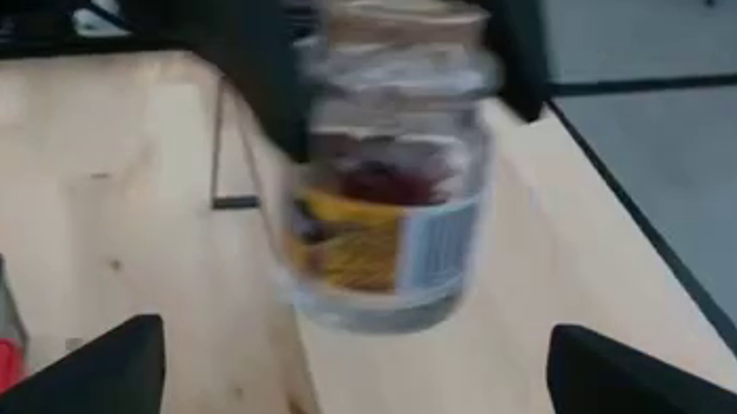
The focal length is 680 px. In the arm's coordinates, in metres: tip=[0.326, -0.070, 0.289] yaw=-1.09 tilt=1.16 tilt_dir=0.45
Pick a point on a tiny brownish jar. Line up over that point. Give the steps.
Tiny brownish jar: pixel (379, 165)
Spot straight below the gripper: below the image
Error right in the image ≈ 0.002 m
Error up in the image ≈ 0.025 m
Image right, in the arm's axes = (cos(yaw), sin(yaw)) = (cos(-1.09), sin(-1.09)) = (0.462, -0.887)
Image up, in the arm's axes = (-sin(yaw), cos(yaw)) = (0.887, 0.462)
Move = error right · image right + error up · image up = 0.002 · (0.462, -0.887) + 0.025 · (0.887, 0.462) = (0.023, 0.010) m
Target = tip + move = (0.326, -0.070) + (0.023, 0.010) = (0.349, -0.060) m
Distance to move = √(0.023² + 0.010²) = 0.025 m
Lined up before moving (within 0.02 m)? 0.025 ≥ 0.02, so no
